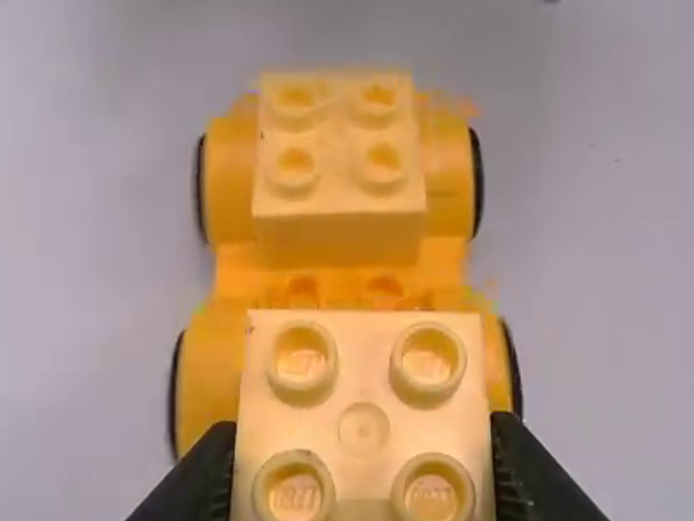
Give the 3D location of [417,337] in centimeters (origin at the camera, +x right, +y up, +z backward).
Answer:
(0.9, -1.0, -9.2)

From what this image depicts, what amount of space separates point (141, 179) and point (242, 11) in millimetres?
68

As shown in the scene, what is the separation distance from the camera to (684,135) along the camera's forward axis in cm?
18.2

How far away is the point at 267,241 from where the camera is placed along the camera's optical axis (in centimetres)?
12.7

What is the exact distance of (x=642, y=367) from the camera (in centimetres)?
15.0

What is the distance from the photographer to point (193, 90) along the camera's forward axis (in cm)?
18.9

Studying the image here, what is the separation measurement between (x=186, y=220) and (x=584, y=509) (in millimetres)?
123

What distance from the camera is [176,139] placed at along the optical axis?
181mm

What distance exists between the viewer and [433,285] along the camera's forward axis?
13.1 cm

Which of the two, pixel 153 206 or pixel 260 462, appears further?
pixel 153 206

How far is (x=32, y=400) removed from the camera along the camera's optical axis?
0.14 meters

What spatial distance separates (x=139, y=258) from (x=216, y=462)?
0.09m

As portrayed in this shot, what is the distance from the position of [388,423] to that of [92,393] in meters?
0.08

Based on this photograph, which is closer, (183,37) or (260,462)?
(260,462)

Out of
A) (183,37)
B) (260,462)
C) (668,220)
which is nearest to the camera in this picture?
(260,462)

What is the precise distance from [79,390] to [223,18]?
118 mm

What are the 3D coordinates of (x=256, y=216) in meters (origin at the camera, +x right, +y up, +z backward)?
(-0.016, 0.008, -0.122)

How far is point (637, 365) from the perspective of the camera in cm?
15.0

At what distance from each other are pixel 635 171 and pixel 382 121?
82 millimetres

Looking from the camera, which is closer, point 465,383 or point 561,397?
point 465,383

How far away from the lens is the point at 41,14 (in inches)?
8.07

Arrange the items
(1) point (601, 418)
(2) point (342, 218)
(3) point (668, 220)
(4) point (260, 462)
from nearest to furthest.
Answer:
(4) point (260, 462) < (2) point (342, 218) < (1) point (601, 418) < (3) point (668, 220)

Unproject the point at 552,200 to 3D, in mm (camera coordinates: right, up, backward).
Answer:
(52, 15, -171)
